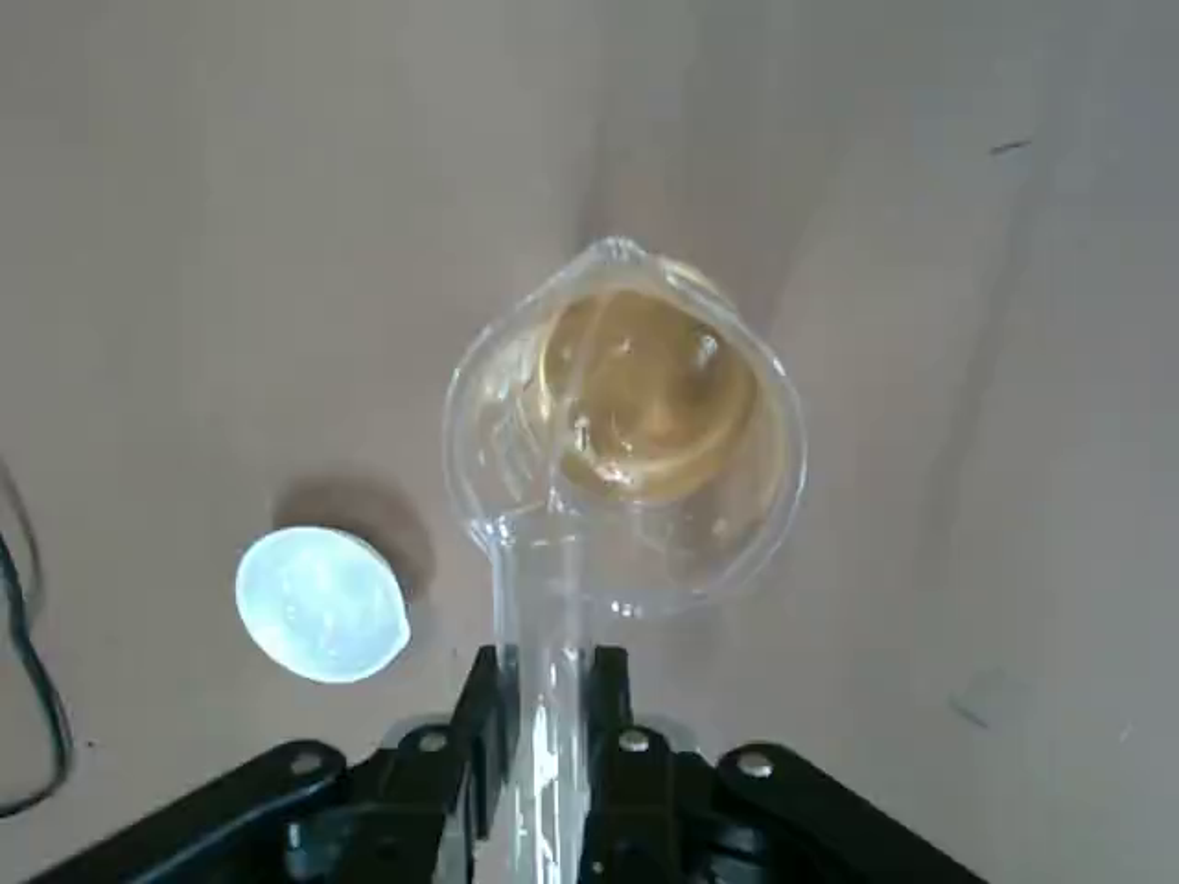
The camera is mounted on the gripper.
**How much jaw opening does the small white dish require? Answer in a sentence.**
Side to side, the width of the small white dish is about 6.7 centimetres.

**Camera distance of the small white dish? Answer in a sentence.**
From the lens, the small white dish is about 27.2 centimetres away.

